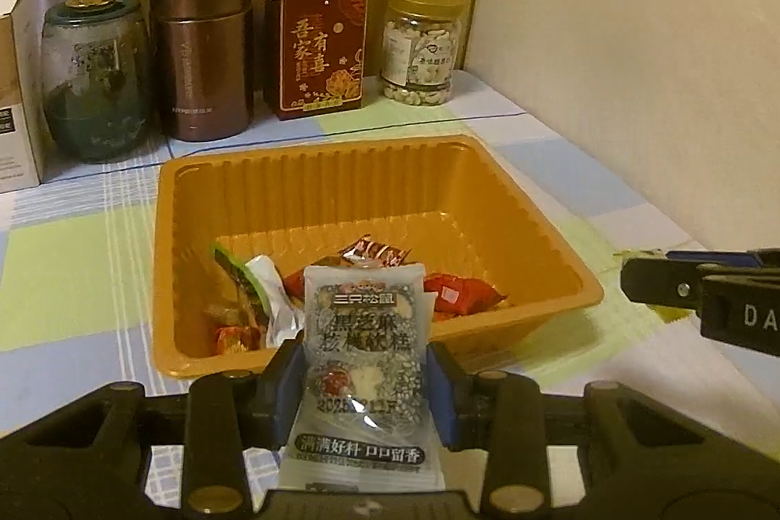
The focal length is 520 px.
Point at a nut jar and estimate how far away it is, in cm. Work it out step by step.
Position in the image: (424, 45)
Endpoints: (382, 41), (457, 51)
Apparent size = √((457 − 382)² + (51 − 41)²) = 76 px
Physical size ≈ 9.5 cm
Depth = focal length × physical size / apparent size = 520 × 9.5 / 76 = 65.0 cm
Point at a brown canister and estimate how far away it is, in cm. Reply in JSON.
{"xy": [204, 45], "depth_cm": 47.9}
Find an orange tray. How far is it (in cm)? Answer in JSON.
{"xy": [545, 239], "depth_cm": 34.8}
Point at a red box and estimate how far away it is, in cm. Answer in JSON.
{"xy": [322, 45], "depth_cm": 54.5}
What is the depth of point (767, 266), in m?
0.160
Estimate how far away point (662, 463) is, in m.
0.061
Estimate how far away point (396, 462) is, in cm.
12.7
